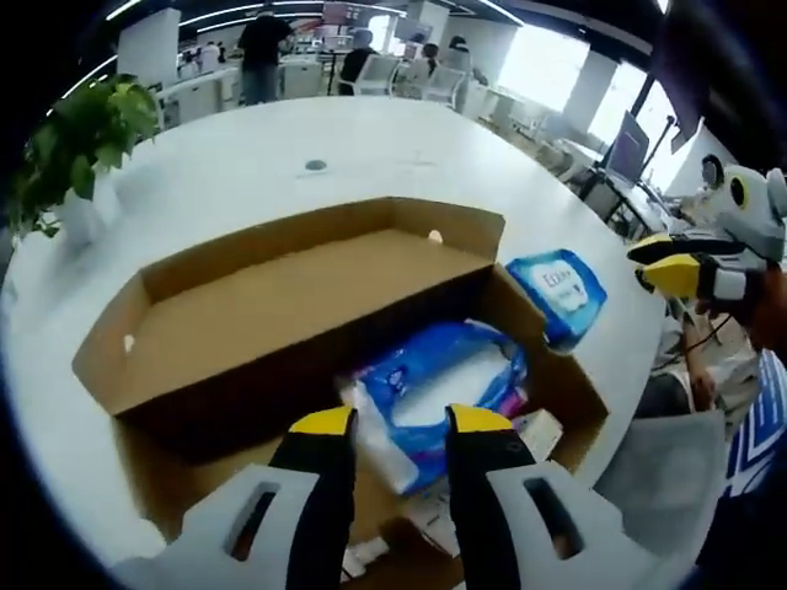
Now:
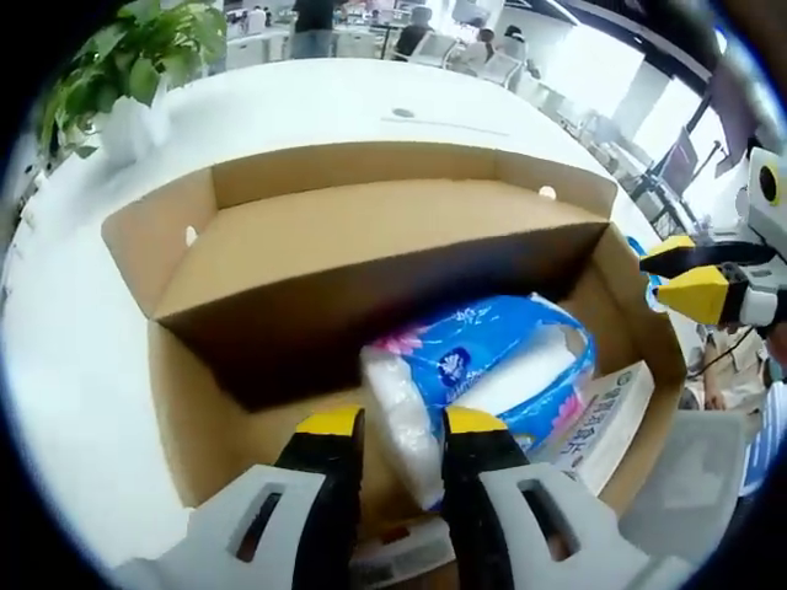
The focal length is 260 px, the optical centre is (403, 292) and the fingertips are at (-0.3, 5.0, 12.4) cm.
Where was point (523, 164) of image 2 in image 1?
[413, 209]
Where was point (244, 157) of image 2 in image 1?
[168, 257]
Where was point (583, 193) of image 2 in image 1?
[469, 234]
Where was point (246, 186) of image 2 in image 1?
[172, 283]
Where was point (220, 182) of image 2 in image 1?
[150, 283]
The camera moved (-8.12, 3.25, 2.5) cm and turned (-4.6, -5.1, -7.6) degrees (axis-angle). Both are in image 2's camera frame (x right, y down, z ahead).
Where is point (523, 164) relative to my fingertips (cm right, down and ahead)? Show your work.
In image 1: (413, 209)
Lens distortion: too large to triangulate
Depth by eye: about 23.7 cm
Right of the camera: about 13.1 cm
Down from the camera: about -14.1 cm
Offset = (right, down, depth) - fingertips = (13.1, -14.1, 23.7) - (-0.3, 5.0, 12.4) = (13.4, -19.1, 11.3) cm
Would the fingertips close on that exact spot? no
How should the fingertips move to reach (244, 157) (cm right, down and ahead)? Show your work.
In image 1: (168, 257)
Lens distortion: too large to triangulate
Depth by eye: about 15.8 cm
Right of the camera: about -12.7 cm
Down from the camera: about -10.8 cm
Offset = (right, down, depth) - fingertips = (-12.7, -10.8, 15.8) - (-0.3, 5.0, 12.4) = (-12.4, -15.8, 3.4) cm
Would the fingertips close on that exact spot? no
